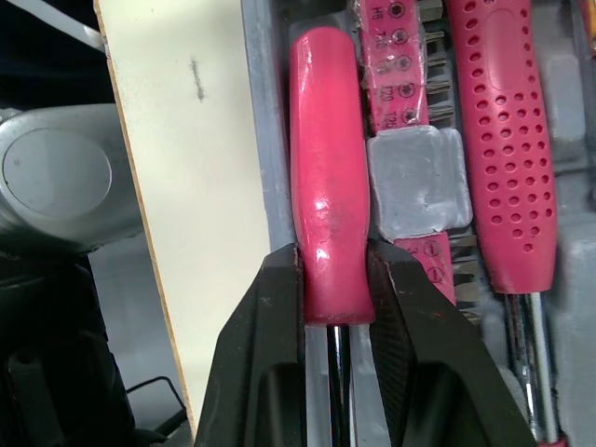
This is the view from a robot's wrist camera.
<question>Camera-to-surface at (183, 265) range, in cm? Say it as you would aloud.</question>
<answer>Fourteen centimetres.</answer>
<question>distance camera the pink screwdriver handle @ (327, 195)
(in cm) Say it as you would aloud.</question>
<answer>Nine centimetres.</answer>
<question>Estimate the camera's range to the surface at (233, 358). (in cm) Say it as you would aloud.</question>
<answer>Six centimetres.</answer>
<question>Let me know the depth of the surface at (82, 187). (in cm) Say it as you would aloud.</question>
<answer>Twenty-two centimetres.</answer>
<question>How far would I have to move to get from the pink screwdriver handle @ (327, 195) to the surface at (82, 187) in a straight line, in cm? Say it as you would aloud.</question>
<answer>Eighteen centimetres.</answer>
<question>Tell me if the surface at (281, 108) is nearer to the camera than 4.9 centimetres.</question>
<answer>No.</answer>
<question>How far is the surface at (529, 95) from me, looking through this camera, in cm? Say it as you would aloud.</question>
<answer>Ten centimetres.</answer>
